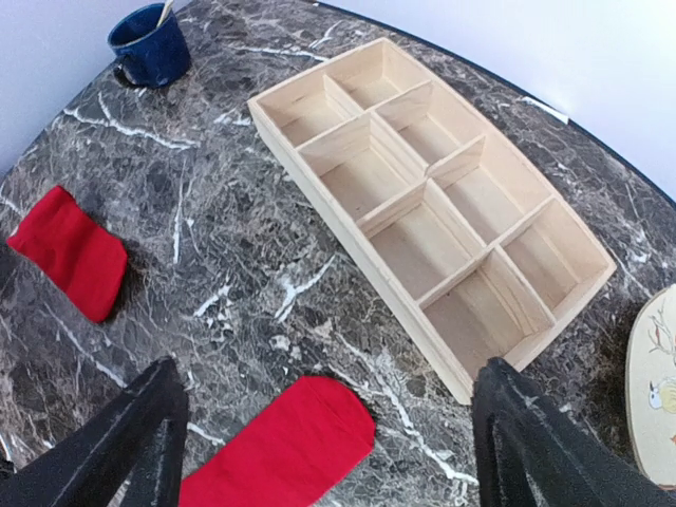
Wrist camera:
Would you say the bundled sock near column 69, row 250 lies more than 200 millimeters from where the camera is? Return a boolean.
true
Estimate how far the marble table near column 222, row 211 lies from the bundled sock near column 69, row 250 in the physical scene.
169 millimeters
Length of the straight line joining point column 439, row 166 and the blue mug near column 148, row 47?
349 millimeters
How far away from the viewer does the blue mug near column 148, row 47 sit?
338 millimeters
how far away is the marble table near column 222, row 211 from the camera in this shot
325 millimeters
